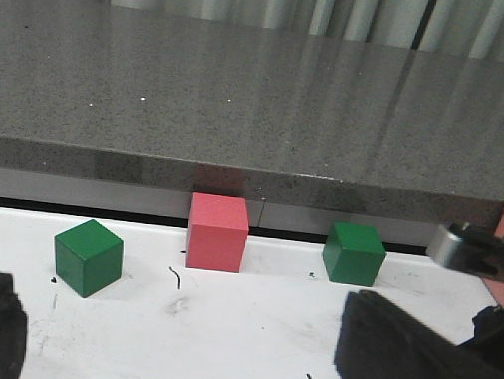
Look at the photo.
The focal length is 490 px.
Q1. Is it wrong to say the green cube at (88,257) isn't to the left of the red cube at (216,230)?
A1. yes

Q2. Along the image's horizontal, which way should someone push the red cube at (216,230) to move it toward the green cube at (88,257), left or right?
A2. left

